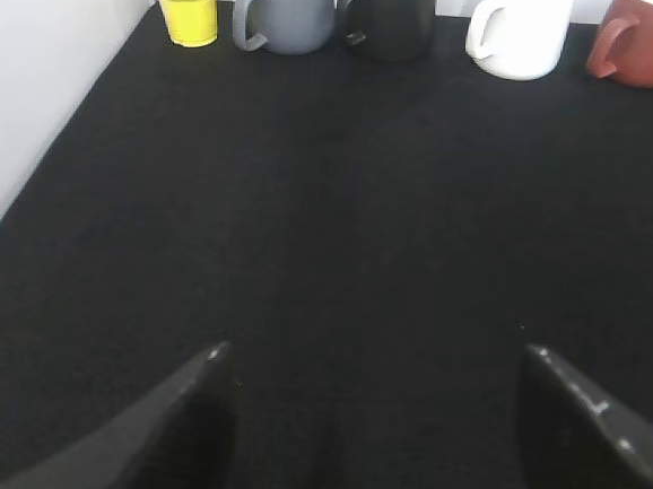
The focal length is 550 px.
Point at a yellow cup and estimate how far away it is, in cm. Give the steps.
Location: (188, 12)
Endpoints: (164, 16), (217, 16)
Apparent span = 217 - 164 = 53 px
Real span ≈ 4.7 cm
Distance = focal length · real span / apparent span = 550 · 4.7 / 53 = 48.8 cm
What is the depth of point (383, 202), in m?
0.379
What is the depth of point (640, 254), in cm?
34.8
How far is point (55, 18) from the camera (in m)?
0.442
